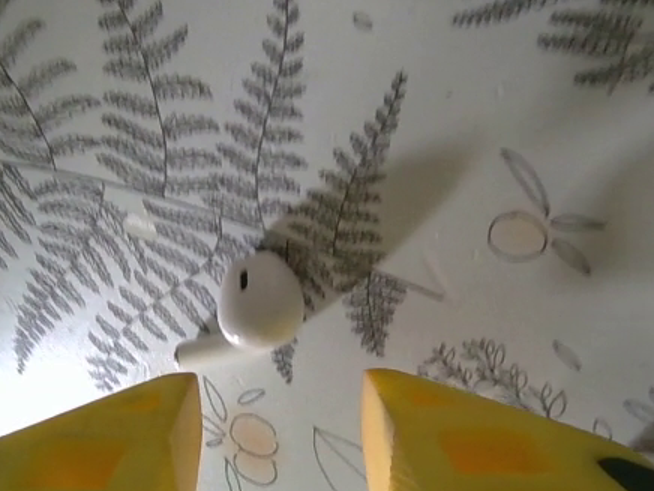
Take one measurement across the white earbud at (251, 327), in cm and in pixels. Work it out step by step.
Actual size ≈ 1.2 cm
Edges: (217, 305), (279, 345)
Size in the image = √((279 − 217)² + (345 − 305)²) = 74 px
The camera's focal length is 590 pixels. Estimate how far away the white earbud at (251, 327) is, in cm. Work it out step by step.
Distance from the camera = focal length × actual size ÷ size in the image = 590 × 1.2 ÷ 74 = 9.6 cm
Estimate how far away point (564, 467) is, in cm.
6.2
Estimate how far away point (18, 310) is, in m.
0.132
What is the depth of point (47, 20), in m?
0.109
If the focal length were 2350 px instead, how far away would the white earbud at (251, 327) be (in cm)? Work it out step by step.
Distance from the camera = focal length × actual size ÷ size in the image = 2350 × 1.2 ÷ 74 = 38.1 cm
